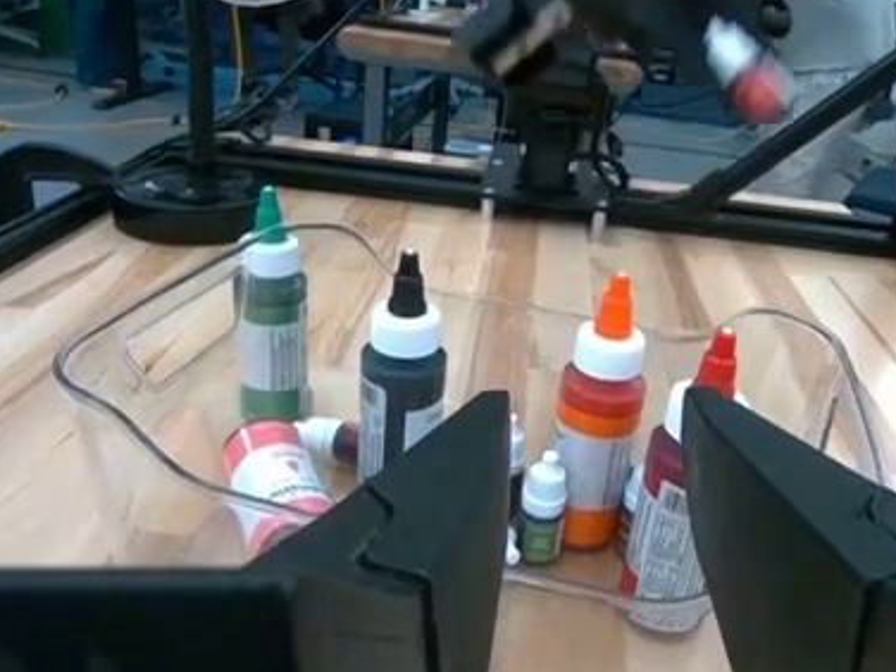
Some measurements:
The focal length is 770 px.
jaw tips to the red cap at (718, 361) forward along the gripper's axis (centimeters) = 14.6
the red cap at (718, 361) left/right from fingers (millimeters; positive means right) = 53
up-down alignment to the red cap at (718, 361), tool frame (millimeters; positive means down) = 57
